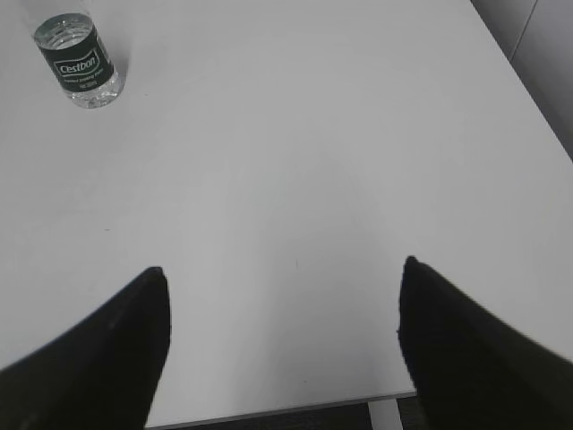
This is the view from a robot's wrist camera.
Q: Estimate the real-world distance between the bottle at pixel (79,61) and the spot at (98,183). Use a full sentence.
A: The vector from the bottle at pixel (79,61) to the spot at (98,183) has a length of 0.126 m.
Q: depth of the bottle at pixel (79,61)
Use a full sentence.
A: Seen from the camera, the bottle at pixel (79,61) lies at a depth of 0.444 m.
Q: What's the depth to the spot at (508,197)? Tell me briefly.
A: The spot at (508,197) is at a depth of 0.403 m.
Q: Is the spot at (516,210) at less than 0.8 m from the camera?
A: Yes.
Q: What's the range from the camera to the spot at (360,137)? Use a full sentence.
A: The estimated depth of the spot at (360,137) from the camera is 0.450 m.
